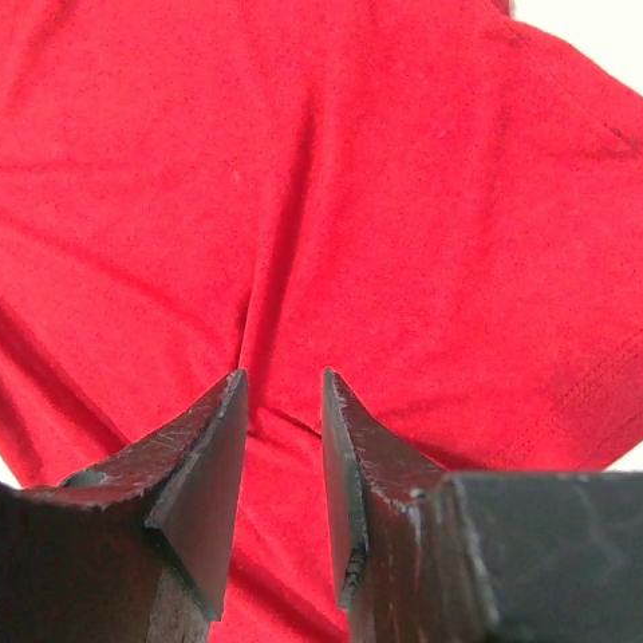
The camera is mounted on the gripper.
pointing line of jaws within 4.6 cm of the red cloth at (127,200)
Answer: No.
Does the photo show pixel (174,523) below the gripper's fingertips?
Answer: Yes.
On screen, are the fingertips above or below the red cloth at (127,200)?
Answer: Below.
